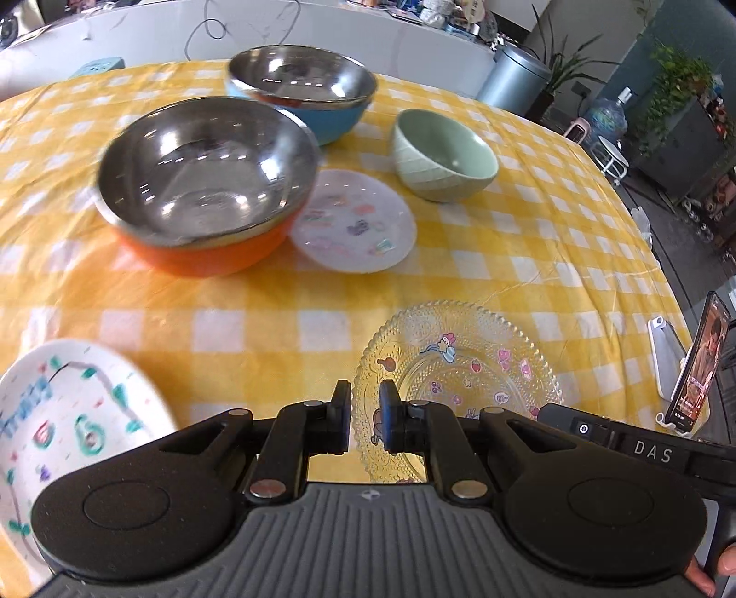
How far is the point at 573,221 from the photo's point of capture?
377 millimetres

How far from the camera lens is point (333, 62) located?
26.5cm

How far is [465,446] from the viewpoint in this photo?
0.076m

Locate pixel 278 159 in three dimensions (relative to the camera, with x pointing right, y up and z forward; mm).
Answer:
(-56, 91, 194)

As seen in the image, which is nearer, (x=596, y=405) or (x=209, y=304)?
(x=209, y=304)

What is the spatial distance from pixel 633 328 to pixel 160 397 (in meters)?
0.452

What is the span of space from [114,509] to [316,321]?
170mm

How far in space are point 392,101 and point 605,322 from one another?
364 millimetres

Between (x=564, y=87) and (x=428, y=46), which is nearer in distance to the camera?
(x=428, y=46)

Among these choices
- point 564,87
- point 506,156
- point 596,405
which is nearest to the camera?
point 596,405

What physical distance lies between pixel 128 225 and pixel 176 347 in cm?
7.7

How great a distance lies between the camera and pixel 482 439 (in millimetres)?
89

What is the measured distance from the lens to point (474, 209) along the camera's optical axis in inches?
12.32

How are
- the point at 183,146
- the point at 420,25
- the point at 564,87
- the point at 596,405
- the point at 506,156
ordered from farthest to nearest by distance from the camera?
the point at 564,87, the point at 420,25, the point at 506,156, the point at 596,405, the point at 183,146

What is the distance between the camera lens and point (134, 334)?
6.60 inches

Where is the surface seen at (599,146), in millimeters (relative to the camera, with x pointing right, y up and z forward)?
(1457, 1019, 1635)

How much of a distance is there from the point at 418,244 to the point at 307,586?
25.1 cm

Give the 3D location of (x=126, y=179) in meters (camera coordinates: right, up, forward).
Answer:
(-0.140, 0.073, 0.152)

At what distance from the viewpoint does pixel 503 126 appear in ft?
1.493

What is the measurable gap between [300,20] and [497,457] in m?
1.521

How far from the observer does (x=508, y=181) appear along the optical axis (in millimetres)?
366

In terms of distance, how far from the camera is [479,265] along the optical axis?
0.276 meters

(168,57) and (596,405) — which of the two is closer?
(596,405)
